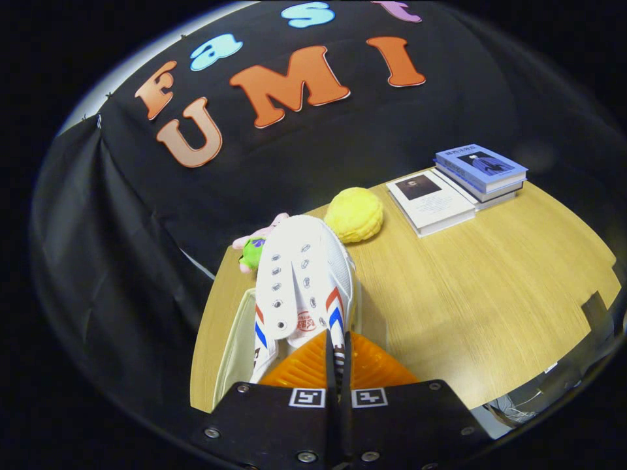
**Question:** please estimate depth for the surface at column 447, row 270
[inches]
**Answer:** roughly 13.7 in

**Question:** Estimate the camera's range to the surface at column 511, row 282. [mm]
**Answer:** roughly 250 mm

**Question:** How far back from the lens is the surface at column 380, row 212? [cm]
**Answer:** roughly 48.6 cm

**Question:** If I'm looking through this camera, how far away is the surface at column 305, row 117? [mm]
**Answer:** roughly 632 mm

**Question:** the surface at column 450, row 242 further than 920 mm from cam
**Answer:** no

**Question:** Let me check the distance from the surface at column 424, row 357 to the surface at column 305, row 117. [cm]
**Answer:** roughly 80.3 cm

